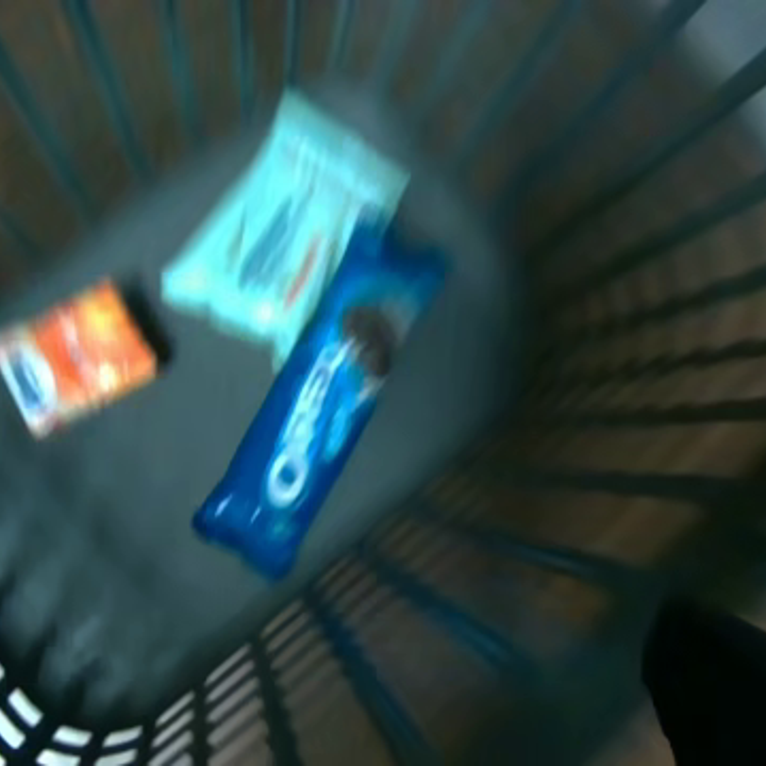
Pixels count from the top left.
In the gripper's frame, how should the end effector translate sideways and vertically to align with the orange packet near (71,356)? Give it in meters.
0.126 to the left, 0.073 down
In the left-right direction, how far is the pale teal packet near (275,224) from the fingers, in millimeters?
23 to the left
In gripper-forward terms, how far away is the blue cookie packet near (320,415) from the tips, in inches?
10.1
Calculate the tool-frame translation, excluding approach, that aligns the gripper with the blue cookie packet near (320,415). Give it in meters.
0.003 to the right, 0.107 down
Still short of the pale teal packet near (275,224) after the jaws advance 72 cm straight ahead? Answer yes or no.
No.
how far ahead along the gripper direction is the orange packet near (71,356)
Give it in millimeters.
257
